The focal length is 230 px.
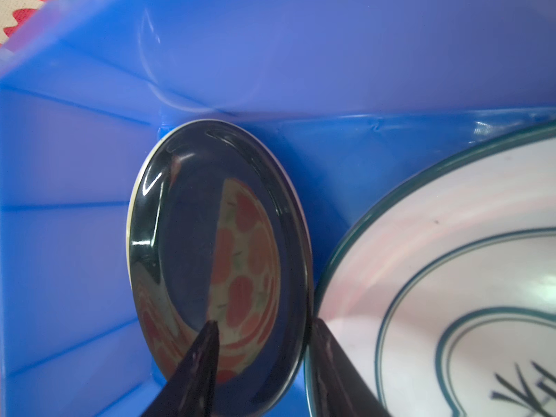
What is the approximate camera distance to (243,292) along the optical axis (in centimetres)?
12.5

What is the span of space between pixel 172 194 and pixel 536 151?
16.3 cm

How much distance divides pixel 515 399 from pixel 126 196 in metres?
0.23

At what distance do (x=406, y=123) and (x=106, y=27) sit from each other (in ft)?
0.35

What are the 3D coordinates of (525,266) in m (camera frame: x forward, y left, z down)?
(0.083, -0.081, 0.018)

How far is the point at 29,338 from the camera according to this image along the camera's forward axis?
0.449ft

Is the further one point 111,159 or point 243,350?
point 111,159

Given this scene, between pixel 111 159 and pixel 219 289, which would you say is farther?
pixel 111 159

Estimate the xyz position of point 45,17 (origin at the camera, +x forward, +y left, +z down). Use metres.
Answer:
(0.065, 0.071, -0.055)

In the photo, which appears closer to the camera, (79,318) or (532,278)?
(532,278)

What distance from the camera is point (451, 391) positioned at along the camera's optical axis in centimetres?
9.5

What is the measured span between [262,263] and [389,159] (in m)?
0.07

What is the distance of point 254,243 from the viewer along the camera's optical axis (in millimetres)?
118

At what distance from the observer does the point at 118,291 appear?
17.9 cm

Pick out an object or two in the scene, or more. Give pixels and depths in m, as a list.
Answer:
- white emblem plate [467, 270]: 0.090 m
- black plate [200, 235]: 0.141 m

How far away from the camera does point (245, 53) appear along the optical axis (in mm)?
63

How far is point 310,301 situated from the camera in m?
0.10

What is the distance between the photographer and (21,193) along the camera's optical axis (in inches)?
4.88
